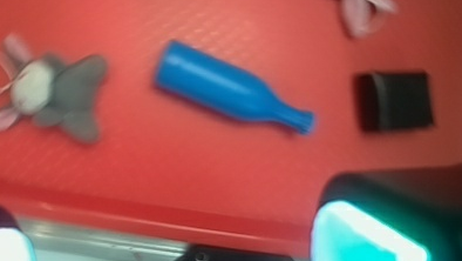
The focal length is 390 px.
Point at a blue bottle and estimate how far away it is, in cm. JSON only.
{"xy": [190, 73], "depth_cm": 24.0}
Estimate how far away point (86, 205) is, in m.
0.251
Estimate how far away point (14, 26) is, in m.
0.261
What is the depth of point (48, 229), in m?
0.252
